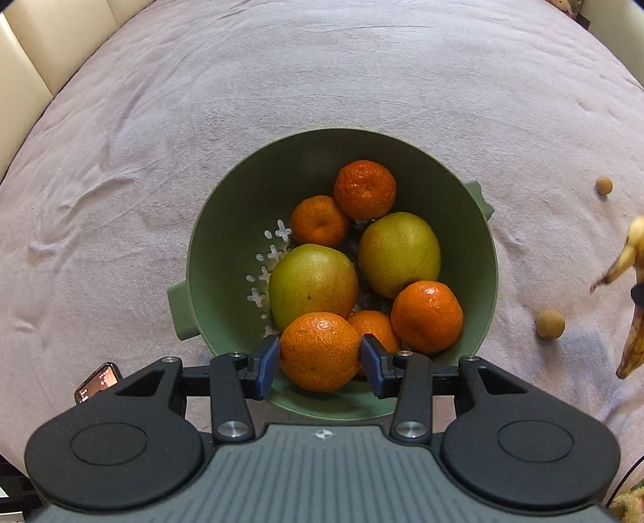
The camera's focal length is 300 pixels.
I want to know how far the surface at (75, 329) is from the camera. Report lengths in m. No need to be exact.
0.24 meters
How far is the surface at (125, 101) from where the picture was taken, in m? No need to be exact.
0.41 meters
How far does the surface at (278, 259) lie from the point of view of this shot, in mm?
255 millimeters
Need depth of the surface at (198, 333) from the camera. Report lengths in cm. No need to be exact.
15 centimeters
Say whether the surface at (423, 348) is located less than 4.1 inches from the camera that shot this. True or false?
false
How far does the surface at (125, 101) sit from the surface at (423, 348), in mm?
594 millimeters
